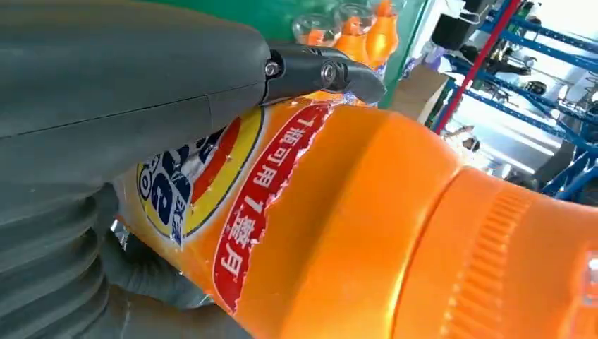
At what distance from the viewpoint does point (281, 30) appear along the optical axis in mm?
375

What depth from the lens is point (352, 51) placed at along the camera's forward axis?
1.465 feet
